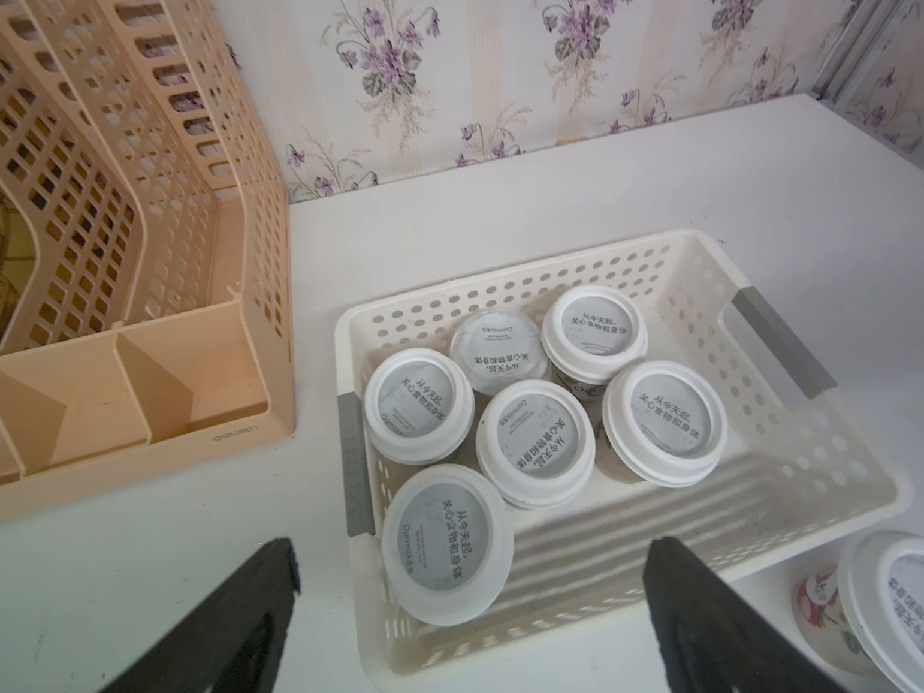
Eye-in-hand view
**Question:** If this picture were projected onto a screen, which side would the basket @ (800, 485) be on for the audience in front: left or right?
**Answer:** Right

**Question:** Which way do you tap the grey strip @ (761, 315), right or left in this view, to open the gap between it and the yogurt cup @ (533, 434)?
**Answer:** Right

**Question:** Assuming x increases rightward, does the grey strip have a smaller x-coordinate than the image's centre pixel?
**Answer:** No

**Question:** If this image were projected onto a see-through screen, is the basket @ (800, 485) on the left or right for viewers on the projector's side?
**Answer:** Right

